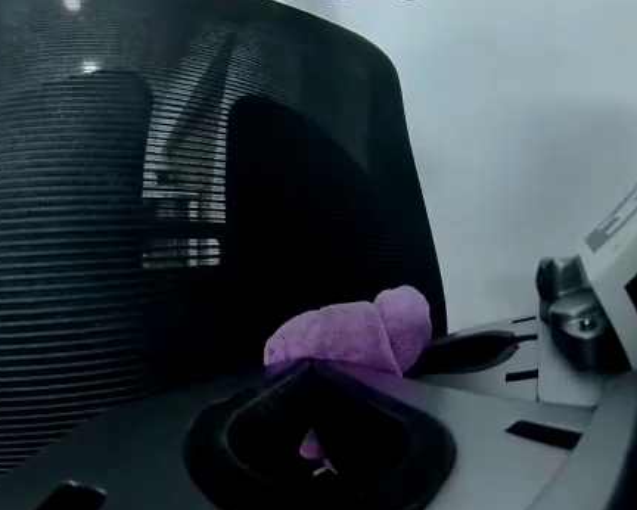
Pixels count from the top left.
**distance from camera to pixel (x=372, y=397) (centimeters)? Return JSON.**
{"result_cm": 7.2}

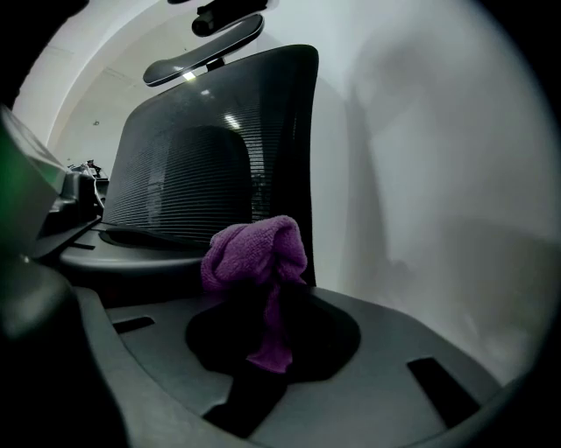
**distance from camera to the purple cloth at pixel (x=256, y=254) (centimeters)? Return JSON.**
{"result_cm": 8.3}

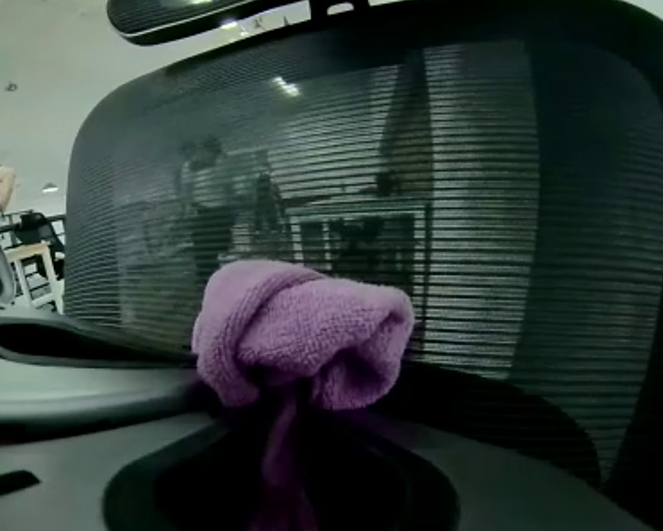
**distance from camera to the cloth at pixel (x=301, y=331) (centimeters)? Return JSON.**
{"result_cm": 8.3}

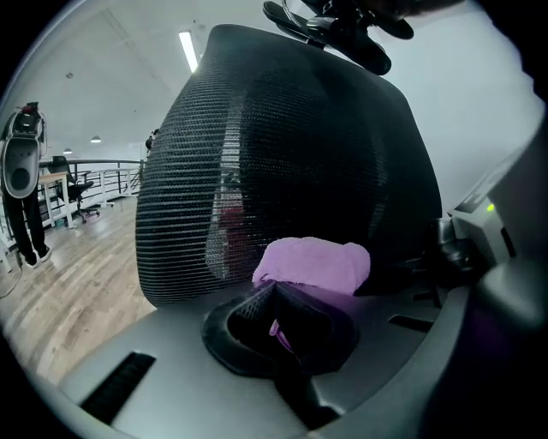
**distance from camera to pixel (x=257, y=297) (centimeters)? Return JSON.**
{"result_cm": 8.1}

